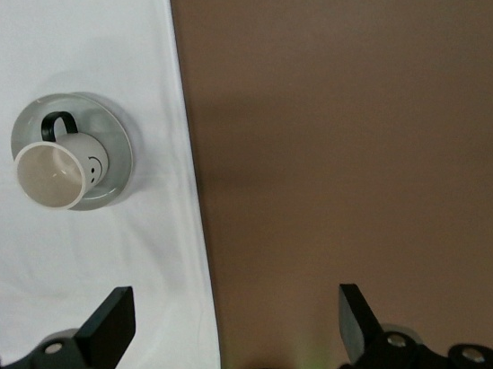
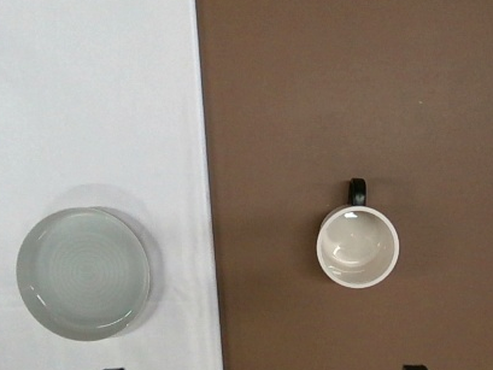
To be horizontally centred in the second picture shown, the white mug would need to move left.
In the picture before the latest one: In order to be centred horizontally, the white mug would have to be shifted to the right.
